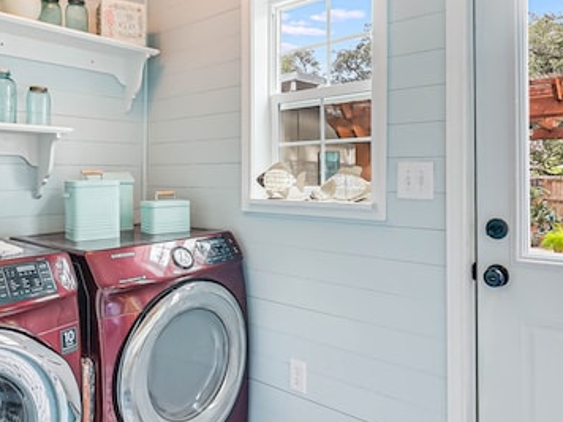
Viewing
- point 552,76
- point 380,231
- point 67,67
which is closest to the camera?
point 552,76

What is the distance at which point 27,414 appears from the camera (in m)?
1.45

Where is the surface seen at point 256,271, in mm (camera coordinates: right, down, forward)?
(-105, 249, 2108)

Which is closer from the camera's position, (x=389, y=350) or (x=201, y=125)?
(x=389, y=350)

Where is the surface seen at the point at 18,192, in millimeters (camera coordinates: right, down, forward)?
(-1141, -84, 2133)

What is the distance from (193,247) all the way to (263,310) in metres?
0.42

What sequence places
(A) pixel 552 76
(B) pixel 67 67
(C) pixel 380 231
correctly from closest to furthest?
(A) pixel 552 76 < (C) pixel 380 231 < (B) pixel 67 67

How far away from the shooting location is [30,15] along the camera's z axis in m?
1.96

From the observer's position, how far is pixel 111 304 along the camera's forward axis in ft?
5.29

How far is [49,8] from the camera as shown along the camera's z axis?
2076mm

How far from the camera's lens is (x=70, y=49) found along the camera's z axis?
2.20 m

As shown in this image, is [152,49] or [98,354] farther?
[152,49]

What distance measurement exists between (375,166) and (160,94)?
4.30 ft

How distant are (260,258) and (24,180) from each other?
1.08m

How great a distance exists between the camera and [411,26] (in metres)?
1.59

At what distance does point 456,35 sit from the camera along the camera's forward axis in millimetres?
1487

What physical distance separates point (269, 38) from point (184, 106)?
540 millimetres

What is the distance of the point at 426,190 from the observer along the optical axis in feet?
5.22

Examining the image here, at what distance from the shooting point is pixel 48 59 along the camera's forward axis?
2145 millimetres

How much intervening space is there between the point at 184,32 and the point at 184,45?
0.06 meters

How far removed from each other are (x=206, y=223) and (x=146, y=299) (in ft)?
2.19

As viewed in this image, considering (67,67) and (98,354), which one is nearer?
(98,354)

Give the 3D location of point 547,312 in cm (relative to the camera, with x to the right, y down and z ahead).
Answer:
(75, 28, 144)
